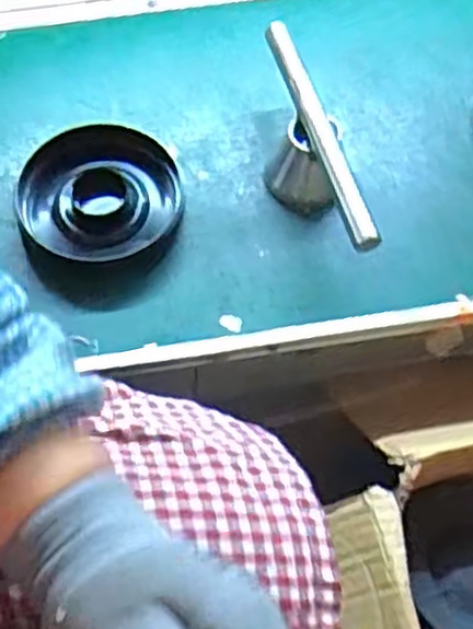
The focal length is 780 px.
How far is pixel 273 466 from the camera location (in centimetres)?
43.0

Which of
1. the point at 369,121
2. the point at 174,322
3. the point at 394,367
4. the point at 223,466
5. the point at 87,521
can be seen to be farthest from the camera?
the point at 394,367

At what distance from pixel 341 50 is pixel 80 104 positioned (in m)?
0.227

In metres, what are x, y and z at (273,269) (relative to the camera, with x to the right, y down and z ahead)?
(0.026, -0.033, 0.572)

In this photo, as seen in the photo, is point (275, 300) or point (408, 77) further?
point (408, 77)

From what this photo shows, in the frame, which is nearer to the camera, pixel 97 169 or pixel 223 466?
pixel 223 466

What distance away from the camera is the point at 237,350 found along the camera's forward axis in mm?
541

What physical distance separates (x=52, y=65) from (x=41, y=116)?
0.060 metres

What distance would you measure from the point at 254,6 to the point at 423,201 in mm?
232

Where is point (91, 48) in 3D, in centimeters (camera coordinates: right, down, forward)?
(-12.3, -22.6, 63.9)

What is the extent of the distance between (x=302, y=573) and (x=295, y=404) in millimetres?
306

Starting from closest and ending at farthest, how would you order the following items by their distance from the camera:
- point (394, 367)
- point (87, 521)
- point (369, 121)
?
point (87, 521) < point (369, 121) < point (394, 367)

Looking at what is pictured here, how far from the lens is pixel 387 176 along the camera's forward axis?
2.032 ft

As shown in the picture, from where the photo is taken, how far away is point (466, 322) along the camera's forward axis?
0.574 metres

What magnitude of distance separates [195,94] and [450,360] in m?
0.321

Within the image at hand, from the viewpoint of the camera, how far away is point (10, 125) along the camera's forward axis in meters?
0.609

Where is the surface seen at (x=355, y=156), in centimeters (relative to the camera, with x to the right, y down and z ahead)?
(9.3, -12.5, 62.1)

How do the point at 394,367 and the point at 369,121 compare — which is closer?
the point at 369,121

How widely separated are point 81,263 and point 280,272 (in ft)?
0.470

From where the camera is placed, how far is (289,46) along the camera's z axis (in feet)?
1.872

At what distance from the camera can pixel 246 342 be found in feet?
1.773

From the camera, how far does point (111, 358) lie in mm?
528

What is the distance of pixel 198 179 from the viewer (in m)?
0.597
